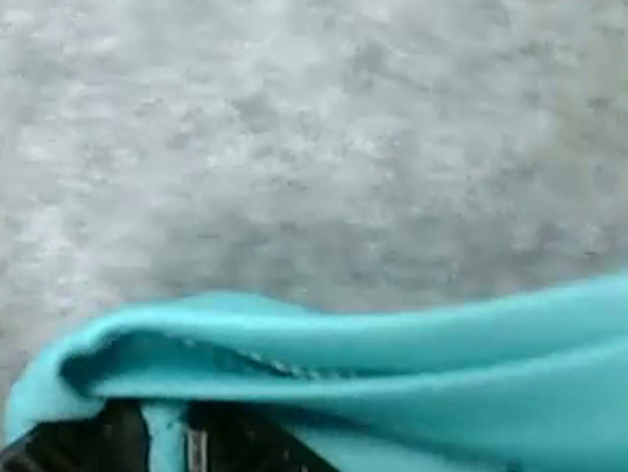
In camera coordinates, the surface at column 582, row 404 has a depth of 122 mm.
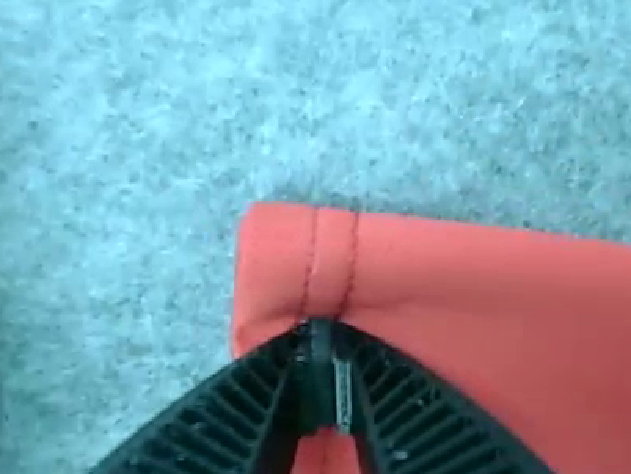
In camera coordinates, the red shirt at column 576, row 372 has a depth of 118 mm.
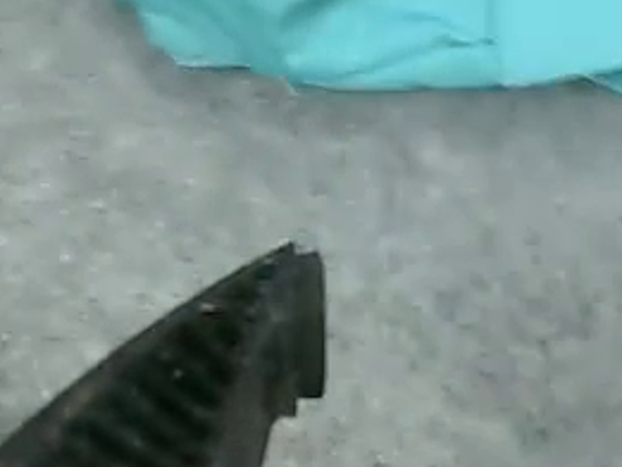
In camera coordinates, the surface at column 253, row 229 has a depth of 232 mm.
